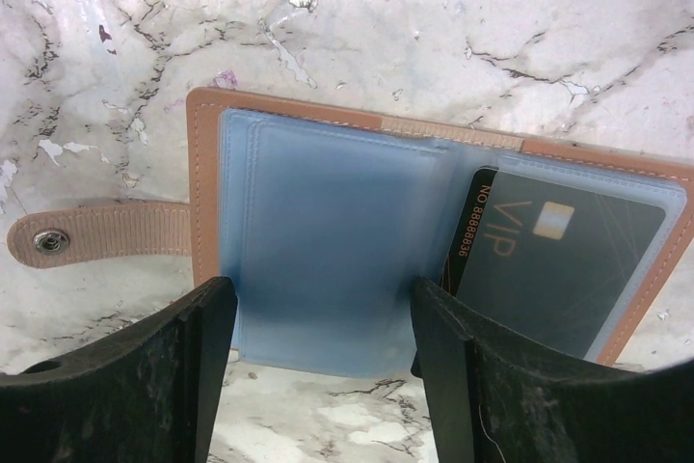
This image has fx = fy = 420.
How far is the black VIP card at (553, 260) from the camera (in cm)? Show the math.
Actual size ≈ 6.0 cm
Edge pixels: (456, 229), (626, 284)
Size in the image = √((626 − 456)² + (284 − 229)²) = 179 px
Depth = focal length × actual size / size in the image = 420 × 6.0 / 179 = 14.1 cm
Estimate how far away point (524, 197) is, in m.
0.13
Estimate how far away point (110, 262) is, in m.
0.16
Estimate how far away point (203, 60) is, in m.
0.12
